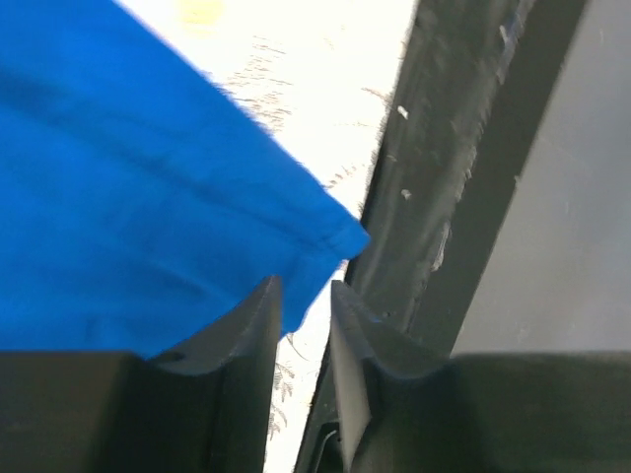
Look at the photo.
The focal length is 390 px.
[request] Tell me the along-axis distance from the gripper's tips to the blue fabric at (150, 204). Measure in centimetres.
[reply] ~4.6 centimetres.
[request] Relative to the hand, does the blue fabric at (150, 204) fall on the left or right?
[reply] Left.
